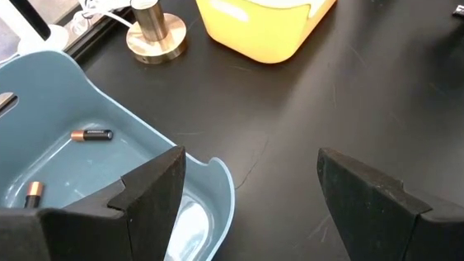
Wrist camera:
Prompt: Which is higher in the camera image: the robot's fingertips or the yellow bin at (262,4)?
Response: The yellow bin at (262,4) is higher in the camera image.

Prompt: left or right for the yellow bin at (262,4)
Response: Right, that's it.

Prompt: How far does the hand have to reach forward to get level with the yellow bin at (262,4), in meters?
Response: Roughly 0.269 meters.

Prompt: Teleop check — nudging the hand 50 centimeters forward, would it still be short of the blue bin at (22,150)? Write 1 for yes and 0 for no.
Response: 0

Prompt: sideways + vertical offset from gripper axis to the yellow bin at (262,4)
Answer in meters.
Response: The alignment correction needed for the yellow bin at (262,4) in the gripper frame is 0.033 meters right and 0.072 meters up.

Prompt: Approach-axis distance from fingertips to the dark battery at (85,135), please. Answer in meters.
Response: 0.231 meters or so.

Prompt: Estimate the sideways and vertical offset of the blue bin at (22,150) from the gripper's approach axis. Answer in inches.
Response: The alignment correction needed for the blue bin at (22,150) in the tool frame is 10.6 inches left and 3.9 inches down.

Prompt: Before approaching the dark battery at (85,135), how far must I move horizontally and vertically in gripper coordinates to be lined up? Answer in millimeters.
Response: It's 203 millimeters left and 94 millimeters down in the gripper's frame.

